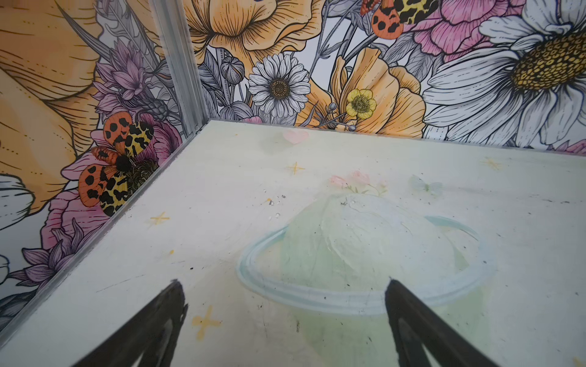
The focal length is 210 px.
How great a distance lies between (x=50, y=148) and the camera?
0.759 feet

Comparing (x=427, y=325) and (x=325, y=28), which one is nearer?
(x=427, y=325)

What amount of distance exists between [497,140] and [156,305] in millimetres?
591

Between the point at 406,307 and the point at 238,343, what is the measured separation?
144 millimetres

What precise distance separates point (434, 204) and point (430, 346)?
259 millimetres

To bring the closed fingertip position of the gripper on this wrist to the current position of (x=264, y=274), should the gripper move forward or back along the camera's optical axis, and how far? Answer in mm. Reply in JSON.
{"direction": "forward", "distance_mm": 113}

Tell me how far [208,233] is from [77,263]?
132mm

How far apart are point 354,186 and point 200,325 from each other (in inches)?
9.44

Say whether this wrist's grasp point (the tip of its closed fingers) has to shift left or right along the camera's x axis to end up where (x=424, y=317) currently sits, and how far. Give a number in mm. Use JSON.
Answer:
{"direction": "right", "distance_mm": 50}

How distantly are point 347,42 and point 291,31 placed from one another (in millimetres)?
100

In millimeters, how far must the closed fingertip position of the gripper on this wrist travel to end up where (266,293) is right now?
114

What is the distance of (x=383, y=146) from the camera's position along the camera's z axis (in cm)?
37.8

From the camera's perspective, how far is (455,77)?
14.16 inches

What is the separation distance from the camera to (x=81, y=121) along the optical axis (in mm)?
260

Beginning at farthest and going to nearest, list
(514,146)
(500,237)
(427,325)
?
(514,146)
(500,237)
(427,325)

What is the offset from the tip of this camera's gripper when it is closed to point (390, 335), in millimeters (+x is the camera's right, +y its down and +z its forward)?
(87, 72, 77)

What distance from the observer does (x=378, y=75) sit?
1.250 ft

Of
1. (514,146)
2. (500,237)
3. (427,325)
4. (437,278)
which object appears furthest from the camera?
(514,146)

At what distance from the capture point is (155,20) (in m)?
0.353

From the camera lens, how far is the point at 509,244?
0.235 meters

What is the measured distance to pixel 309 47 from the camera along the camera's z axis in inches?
14.81

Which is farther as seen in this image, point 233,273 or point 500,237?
point 500,237

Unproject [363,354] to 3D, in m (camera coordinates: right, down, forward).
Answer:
(0.060, 0.130, 0.162)

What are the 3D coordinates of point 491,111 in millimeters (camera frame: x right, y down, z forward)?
(382, -115, 382)

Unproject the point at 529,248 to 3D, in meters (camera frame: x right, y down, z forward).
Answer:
(0.273, 0.075, 0.231)

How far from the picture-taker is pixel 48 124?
0.227 metres

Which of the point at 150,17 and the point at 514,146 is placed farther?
the point at 514,146
